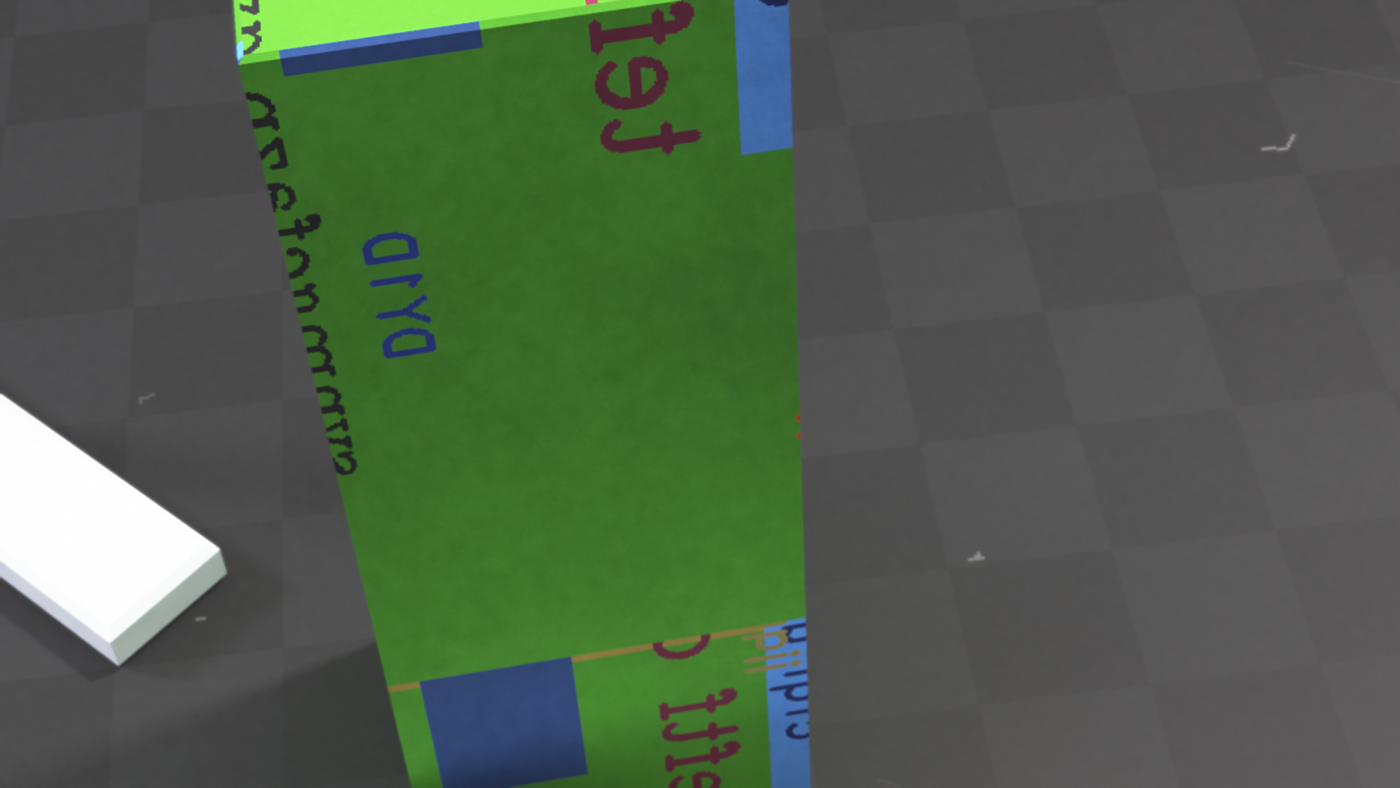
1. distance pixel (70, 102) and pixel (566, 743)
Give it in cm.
26.7 cm
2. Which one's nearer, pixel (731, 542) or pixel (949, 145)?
Pixel (731, 542)
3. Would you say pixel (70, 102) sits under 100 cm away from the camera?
Yes
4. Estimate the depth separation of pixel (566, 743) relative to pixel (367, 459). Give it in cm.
6.3 cm
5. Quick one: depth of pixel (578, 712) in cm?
44.0 cm
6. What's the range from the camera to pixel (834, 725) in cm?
49.9 cm
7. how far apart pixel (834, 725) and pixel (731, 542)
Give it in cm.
9.8 cm
